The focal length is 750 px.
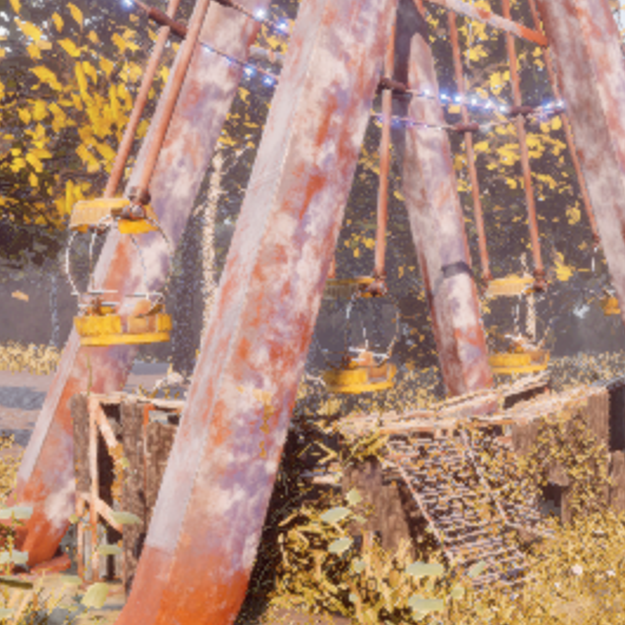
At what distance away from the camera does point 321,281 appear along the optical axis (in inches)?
494

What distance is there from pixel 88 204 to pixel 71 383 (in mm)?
5041

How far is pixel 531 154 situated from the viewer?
4196 centimetres

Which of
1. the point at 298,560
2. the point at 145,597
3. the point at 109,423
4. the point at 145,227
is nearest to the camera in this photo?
the point at 145,597

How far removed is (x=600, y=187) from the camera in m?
18.0

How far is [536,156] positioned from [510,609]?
34.1 metres

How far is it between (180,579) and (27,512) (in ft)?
8.04

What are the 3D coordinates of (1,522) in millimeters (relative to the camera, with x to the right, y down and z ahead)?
(-6852, 4835, 17994)

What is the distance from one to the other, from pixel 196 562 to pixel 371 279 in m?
8.60

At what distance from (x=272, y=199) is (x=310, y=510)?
5790 mm

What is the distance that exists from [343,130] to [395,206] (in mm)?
38212

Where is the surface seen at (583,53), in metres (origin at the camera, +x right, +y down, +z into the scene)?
(6.36, -5.96, 17.35)

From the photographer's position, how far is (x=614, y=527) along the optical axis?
1849 centimetres

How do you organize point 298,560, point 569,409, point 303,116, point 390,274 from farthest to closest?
point 390,274 → point 569,409 → point 298,560 → point 303,116

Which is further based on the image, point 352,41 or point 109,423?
point 109,423

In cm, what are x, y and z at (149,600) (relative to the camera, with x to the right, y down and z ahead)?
(-222, 409, 1077)

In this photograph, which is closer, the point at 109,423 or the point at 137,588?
the point at 137,588

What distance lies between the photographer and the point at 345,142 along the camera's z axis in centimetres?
1303

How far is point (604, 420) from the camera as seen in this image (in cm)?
1987

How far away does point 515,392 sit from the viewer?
72.7 feet

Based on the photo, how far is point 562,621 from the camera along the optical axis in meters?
12.8

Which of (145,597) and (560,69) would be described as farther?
(560,69)

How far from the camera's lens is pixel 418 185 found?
23.4m
